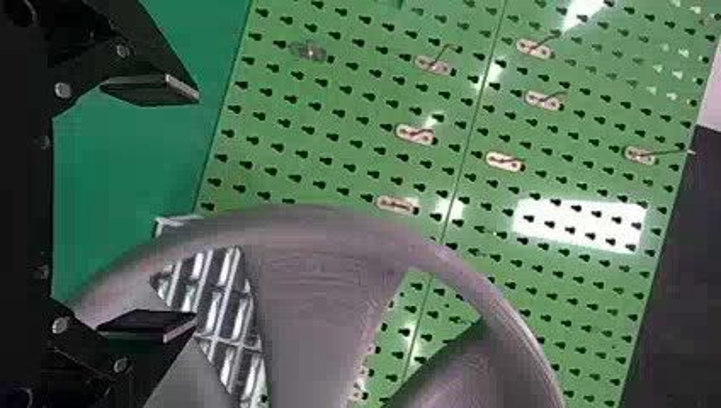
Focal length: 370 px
With the spot at pixel <162, 177> as zero, what's the depth of the spot at pixel <245, 60>? Tell me briefly.
Around 17.7 cm deeper.
If I drew a straight line from the spot at pixel <245, 60> to the spot at pixel <596, 102>, how long would it be? Tell me briefly.
I'd say 73.7 cm.
Range to the wheel at <315, 313>? Tell me briefly.
18.3 cm.
